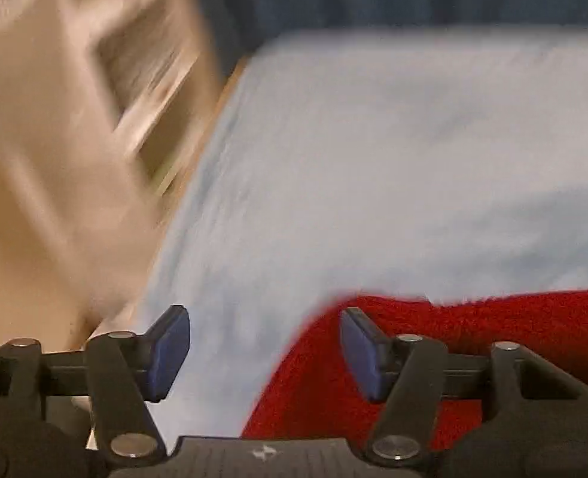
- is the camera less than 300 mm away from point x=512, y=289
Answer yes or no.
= no
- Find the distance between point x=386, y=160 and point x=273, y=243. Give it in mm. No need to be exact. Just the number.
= 219
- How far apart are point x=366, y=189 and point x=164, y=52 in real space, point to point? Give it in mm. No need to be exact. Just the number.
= 683
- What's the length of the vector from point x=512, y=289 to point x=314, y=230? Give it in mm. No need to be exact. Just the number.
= 246
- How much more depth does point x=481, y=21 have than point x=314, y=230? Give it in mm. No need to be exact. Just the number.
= 434
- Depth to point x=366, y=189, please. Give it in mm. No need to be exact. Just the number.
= 588
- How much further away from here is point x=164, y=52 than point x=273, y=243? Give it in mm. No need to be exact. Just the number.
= 443
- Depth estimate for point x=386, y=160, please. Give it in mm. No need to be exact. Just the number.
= 630
